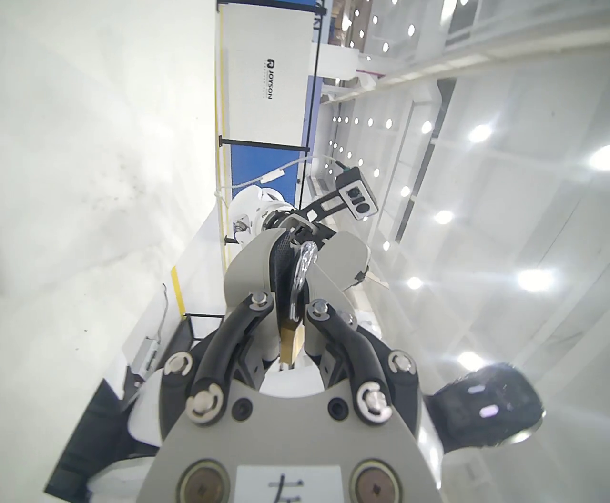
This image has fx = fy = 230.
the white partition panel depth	2470 mm
